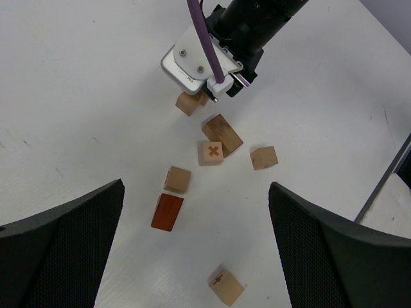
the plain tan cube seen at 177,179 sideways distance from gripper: left by 3.3 centimetres
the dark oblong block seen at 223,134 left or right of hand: right
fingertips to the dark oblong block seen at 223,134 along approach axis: 18.9 centimetres
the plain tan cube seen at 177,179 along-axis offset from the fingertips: 11.3 centimetres
